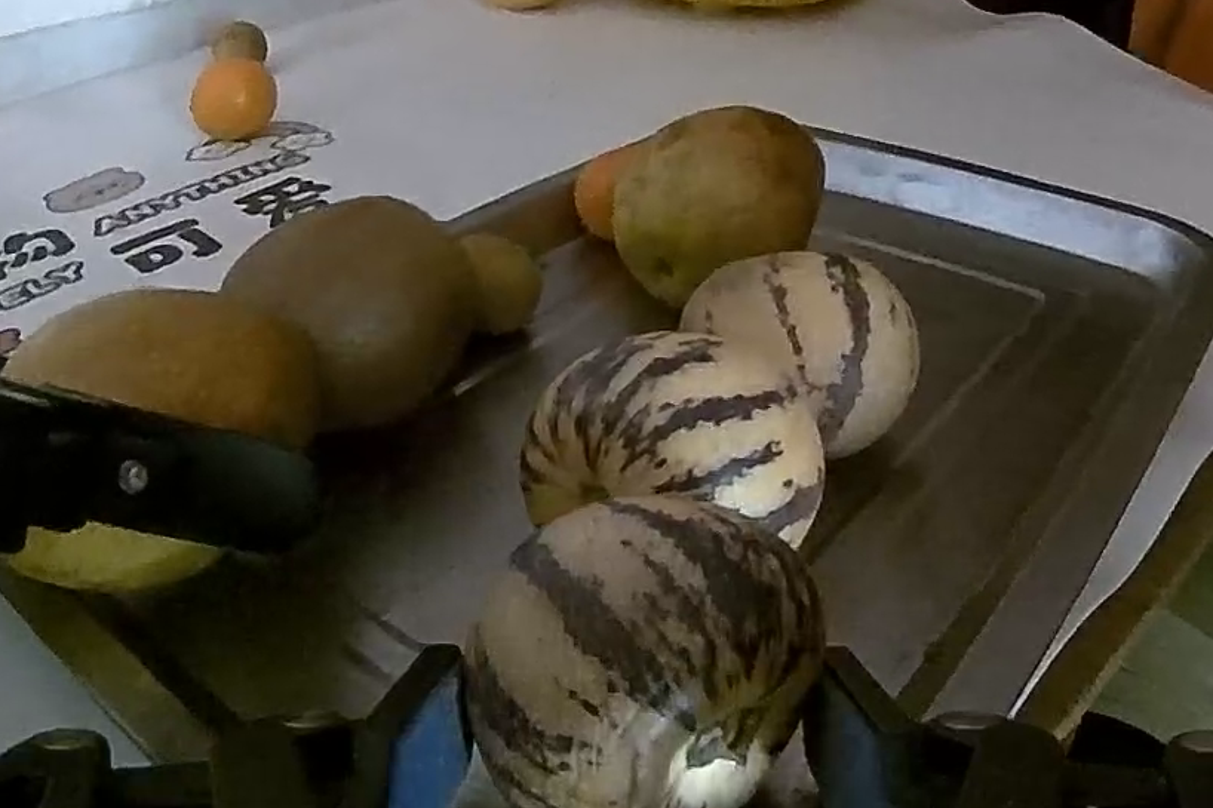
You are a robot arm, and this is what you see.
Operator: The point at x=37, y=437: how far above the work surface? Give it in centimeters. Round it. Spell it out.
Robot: Eight centimetres.
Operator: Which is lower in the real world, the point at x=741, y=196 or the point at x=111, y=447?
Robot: The point at x=741, y=196.
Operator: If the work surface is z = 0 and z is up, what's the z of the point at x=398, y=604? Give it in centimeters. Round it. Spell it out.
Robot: Zero centimetres.
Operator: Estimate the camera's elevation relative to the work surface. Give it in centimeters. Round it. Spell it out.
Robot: Fifteen centimetres.
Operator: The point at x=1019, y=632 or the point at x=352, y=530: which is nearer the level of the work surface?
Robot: The point at x=352, y=530.
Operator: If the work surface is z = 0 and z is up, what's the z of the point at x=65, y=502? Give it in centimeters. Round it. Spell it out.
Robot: Seven centimetres.
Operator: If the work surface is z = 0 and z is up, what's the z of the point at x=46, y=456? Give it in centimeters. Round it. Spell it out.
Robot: Seven centimetres.
